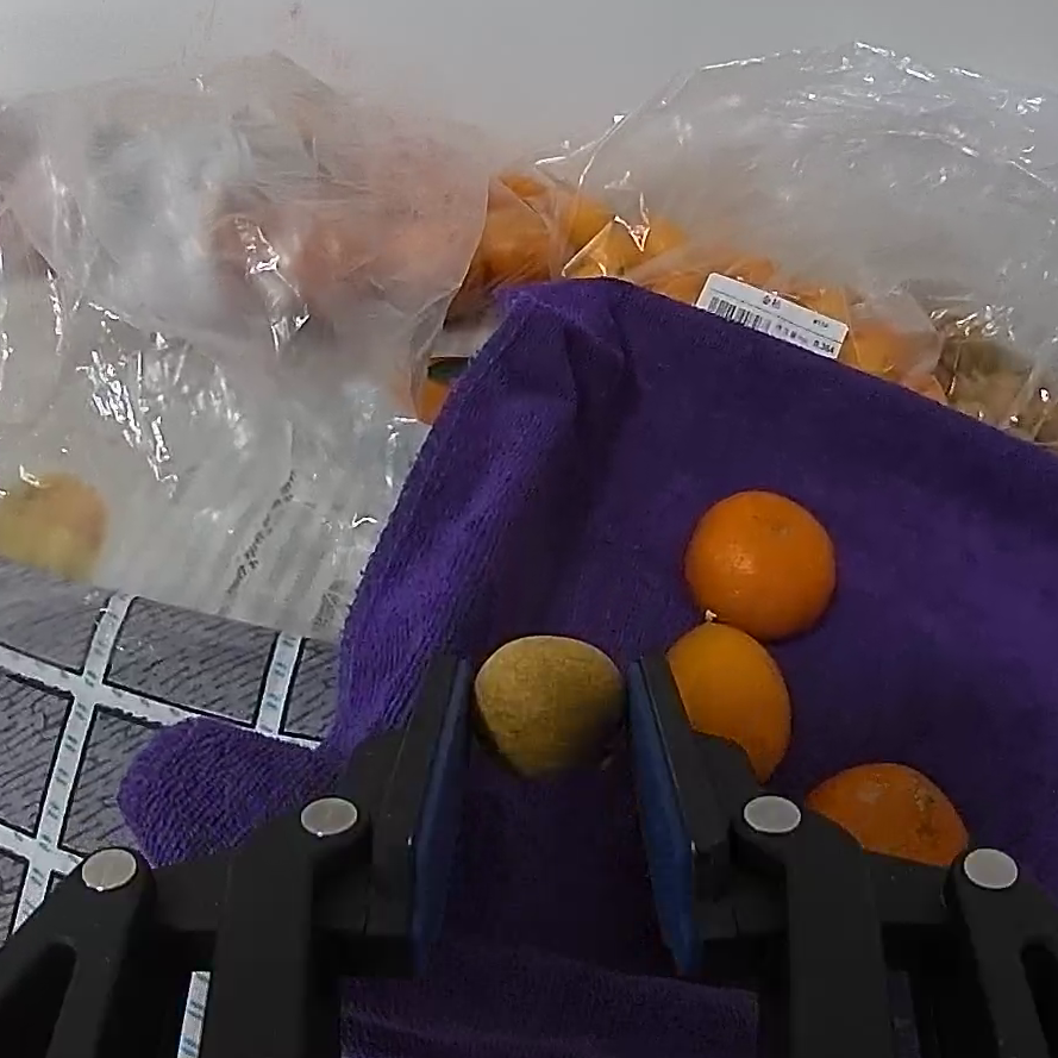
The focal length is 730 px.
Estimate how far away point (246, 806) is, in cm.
9.3
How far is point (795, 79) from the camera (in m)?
0.241
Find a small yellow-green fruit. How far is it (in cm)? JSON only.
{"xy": [548, 713], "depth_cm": 11.0}
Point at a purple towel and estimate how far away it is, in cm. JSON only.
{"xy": [976, 558], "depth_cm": 22.6}
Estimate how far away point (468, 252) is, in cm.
22.5
